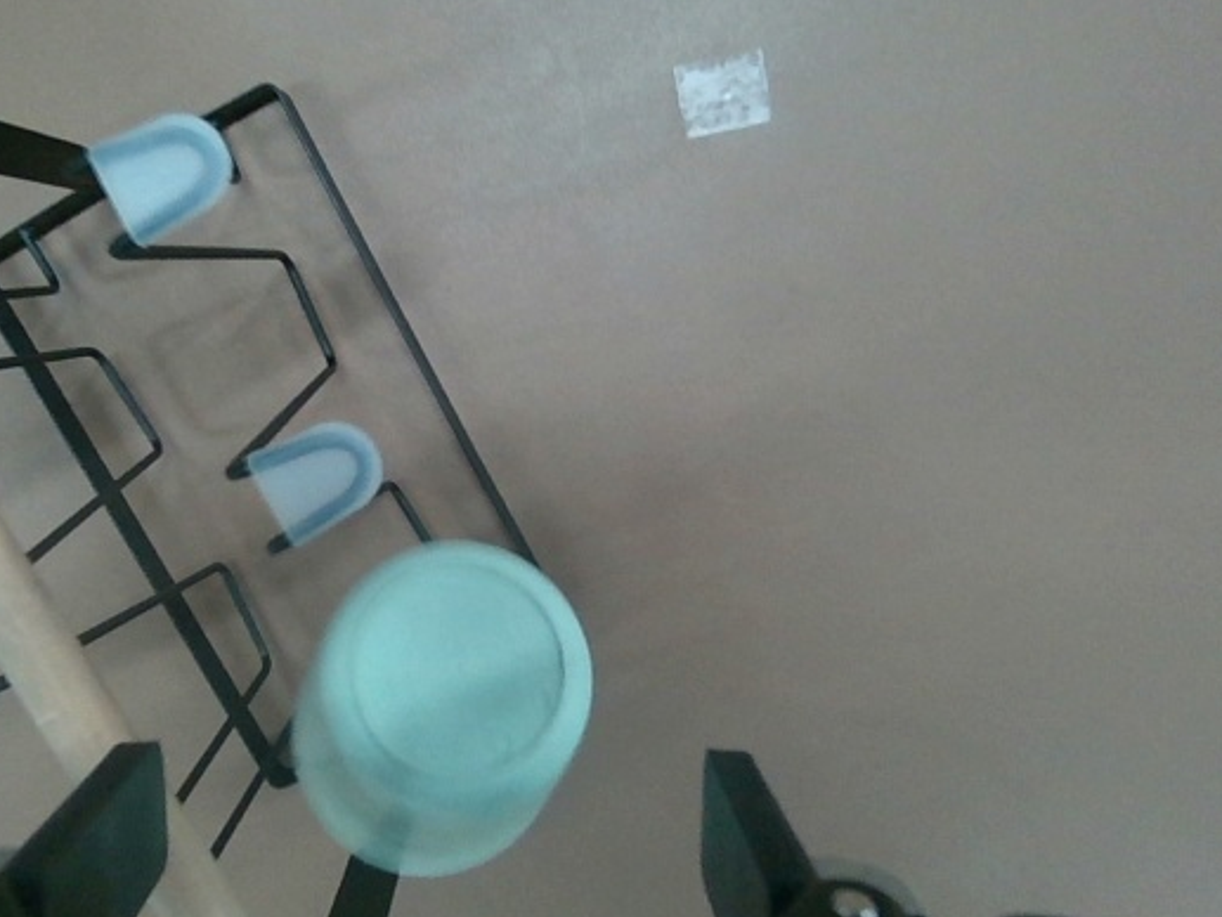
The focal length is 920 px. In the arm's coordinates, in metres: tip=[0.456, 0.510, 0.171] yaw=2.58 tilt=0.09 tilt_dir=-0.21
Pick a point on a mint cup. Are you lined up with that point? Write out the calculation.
Mint cup: at (445, 693)
Spot straight below the gripper: (470, 664)
Error right in the picture ≈ -0.006 m
Error up in the picture ≈ -0.006 m
Picture right, in the arm's axes = (cos(yaw), sin(yaw)) = (cos(2.58), sin(2.58)) = (-0.846, 0.533)
Picture up, in the arm's axes = (-sin(yaw), cos(yaw)) = (-0.533, -0.846)
Move = error right × picture right + error up × picture up = -0.006 × (-0.846, 0.533) + (-0.006) × (-0.533, -0.846) = (0.008, 0.002) m
Goal = tip + move = (0.456, 0.510) + (0.008, 0.002) = (0.464, 0.512) m
Distance to move = √(0.008² + 0.002²) = 0.008 m
Lined up (within 0.02 m)? 0.008 < 0.02, so yes
